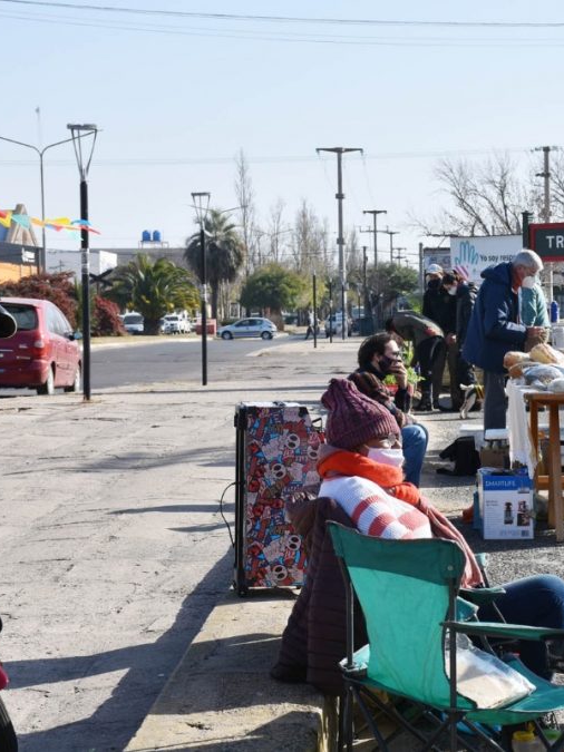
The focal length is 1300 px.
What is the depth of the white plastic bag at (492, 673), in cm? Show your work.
Edges: (452, 636), (532, 692)
True size ≈ 29.8 cm
Size in the image = √((532 - 452)² + (692 - 636)²) = 98 px
Distance from the camera = focal length × true size / size in the image = 1300 × 29.8 / 98 = 395.3 cm
